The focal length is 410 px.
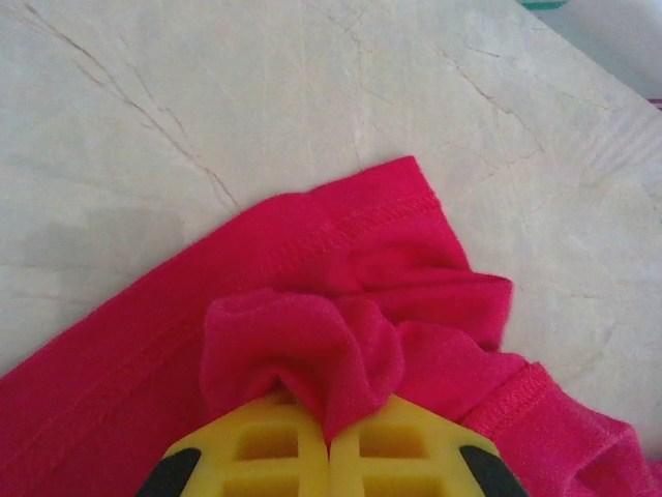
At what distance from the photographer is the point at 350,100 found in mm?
128

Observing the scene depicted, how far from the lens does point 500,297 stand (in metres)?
0.127

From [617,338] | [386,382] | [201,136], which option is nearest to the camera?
[386,382]

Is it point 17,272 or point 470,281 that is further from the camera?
point 470,281

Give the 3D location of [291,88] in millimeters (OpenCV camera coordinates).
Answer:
(-10, -47, 119)

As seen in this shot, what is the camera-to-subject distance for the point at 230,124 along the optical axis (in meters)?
0.112

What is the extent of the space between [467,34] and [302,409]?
144 mm

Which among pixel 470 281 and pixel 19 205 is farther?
pixel 470 281

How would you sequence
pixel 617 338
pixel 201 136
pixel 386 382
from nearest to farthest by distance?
pixel 386 382
pixel 201 136
pixel 617 338

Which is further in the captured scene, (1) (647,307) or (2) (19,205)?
(1) (647,307)

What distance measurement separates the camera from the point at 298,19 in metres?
0.120

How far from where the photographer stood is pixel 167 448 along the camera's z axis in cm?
9.7

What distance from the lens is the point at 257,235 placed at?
0.109 meters

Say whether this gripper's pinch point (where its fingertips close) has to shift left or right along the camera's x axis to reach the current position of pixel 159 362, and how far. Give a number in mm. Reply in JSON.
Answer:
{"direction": "left", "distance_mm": 41}

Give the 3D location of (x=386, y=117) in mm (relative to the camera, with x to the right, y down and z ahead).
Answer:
(20, -44, 134)

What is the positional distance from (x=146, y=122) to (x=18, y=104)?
27mm

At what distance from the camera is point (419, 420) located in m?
0.071

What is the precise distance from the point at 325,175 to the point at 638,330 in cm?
18.4

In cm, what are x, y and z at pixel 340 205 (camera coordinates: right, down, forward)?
(0.5, -1.3, 11.9)

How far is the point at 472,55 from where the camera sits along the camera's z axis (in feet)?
0.494

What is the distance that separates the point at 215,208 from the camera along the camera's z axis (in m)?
0.110

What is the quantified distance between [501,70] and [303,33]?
0.274 ft

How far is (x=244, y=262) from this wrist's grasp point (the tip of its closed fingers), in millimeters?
41

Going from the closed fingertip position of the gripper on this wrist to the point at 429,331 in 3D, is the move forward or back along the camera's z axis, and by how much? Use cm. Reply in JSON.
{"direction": "forward", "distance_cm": 2.0}

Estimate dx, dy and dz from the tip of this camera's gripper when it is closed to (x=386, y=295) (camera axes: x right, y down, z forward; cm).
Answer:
(1.7, -2.2, 2.5)

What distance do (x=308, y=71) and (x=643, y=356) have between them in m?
0.212

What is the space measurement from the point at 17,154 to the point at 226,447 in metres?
0.080
